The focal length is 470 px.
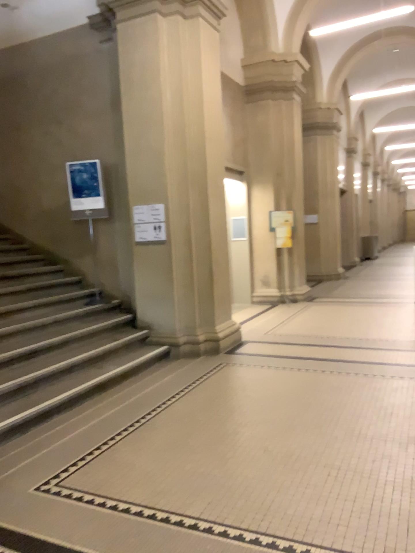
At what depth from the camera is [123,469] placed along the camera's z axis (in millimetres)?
2887

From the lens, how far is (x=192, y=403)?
3914 mm

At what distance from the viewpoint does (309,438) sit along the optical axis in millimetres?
3150

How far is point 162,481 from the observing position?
2.71 m

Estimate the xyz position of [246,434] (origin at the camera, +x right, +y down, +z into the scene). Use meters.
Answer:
(0.27, 1.12, 3.27)

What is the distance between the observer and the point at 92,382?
4.21 meters

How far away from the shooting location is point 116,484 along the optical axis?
2.71 meters

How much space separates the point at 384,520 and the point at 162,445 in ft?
4.90

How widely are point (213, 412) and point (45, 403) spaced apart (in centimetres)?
136

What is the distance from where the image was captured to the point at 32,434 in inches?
134

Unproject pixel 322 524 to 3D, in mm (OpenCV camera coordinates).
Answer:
(545, 1199, 2234)

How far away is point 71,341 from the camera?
16.0ft

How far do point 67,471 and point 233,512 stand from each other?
1.13 m

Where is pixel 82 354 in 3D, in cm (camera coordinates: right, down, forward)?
(-126, 79, 464)

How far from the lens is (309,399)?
3.86 m

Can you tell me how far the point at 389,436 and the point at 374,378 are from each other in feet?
4.02
